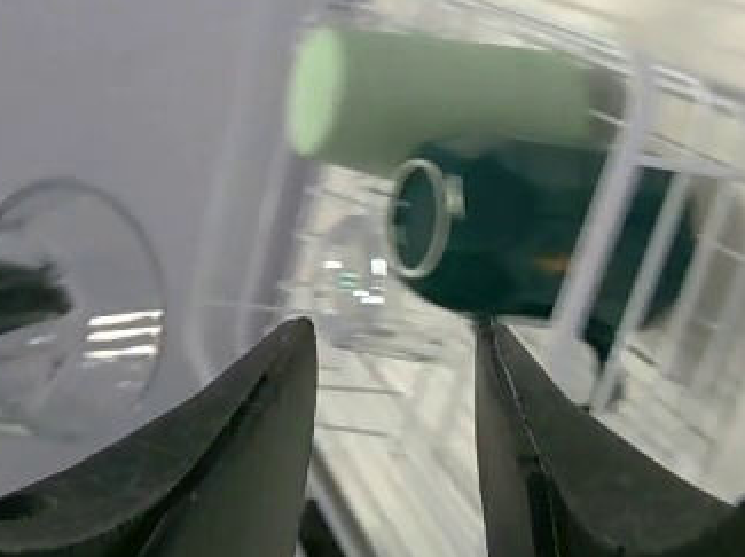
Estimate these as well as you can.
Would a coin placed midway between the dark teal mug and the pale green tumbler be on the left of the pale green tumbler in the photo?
no

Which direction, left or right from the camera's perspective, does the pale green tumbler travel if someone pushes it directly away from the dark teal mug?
left

